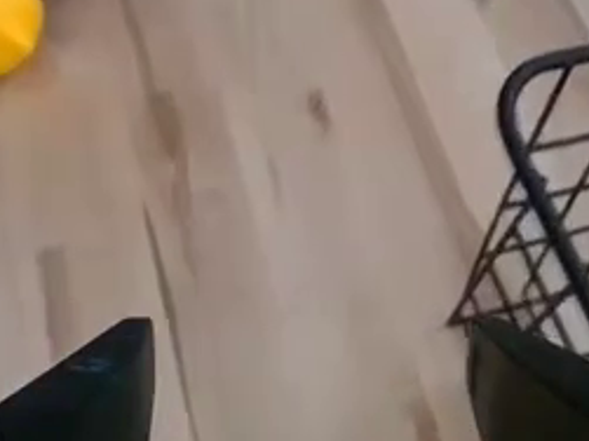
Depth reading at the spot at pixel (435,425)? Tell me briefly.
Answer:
I'd estimate 282 mm.
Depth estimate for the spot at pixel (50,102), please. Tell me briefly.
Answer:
I'd say 323 mm.
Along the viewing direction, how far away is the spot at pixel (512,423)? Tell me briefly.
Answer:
I'd estimate 94 mm.
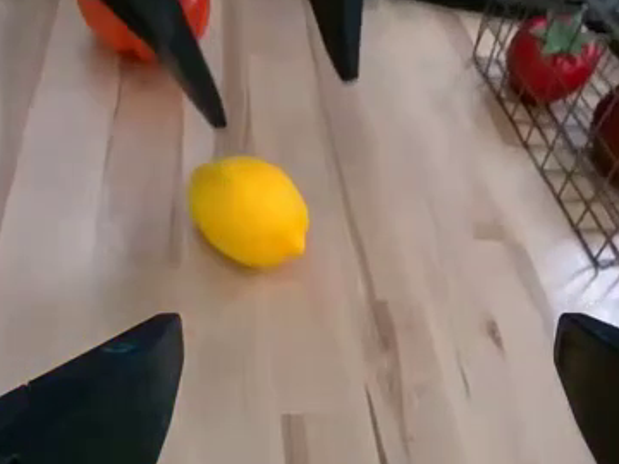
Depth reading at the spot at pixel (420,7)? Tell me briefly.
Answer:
I'd estimate 546 mm.
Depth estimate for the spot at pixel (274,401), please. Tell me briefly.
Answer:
I'd say 256 mm.
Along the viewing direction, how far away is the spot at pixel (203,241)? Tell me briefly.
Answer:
I'd estimate 305 mm.
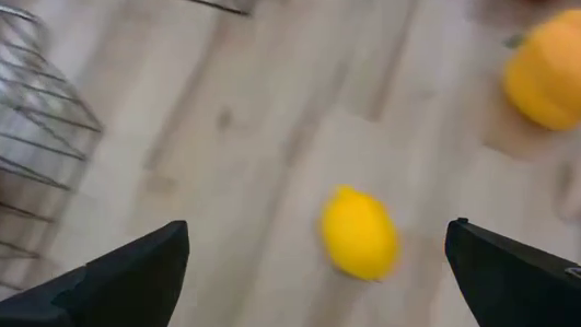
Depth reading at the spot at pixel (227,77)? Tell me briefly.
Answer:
I'd estimate 328 mm.
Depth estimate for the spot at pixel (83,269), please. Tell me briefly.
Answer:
I'd say 72 mm.
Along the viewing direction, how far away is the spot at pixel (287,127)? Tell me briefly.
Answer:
I'd estimate 311 mm.
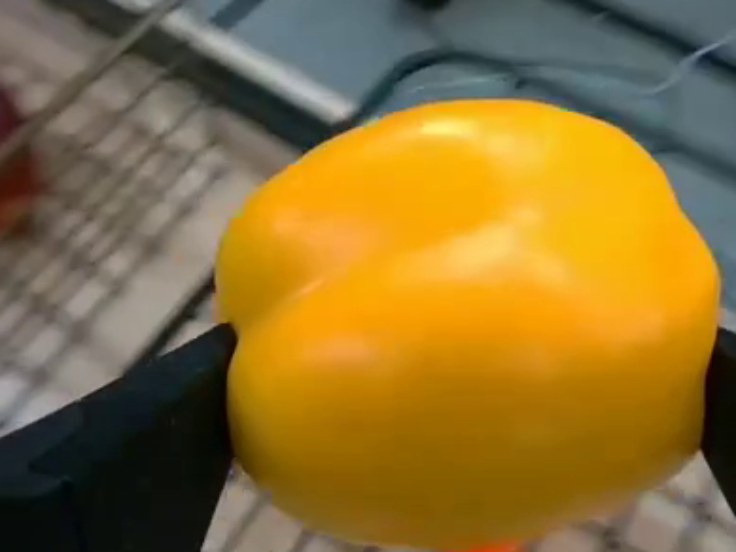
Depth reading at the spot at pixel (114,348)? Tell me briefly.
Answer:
I'd estimate 296 mm.
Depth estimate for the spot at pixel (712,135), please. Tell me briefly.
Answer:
I'd say 1283 mm.
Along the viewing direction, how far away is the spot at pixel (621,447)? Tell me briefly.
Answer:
I'd estimate 84 mm.
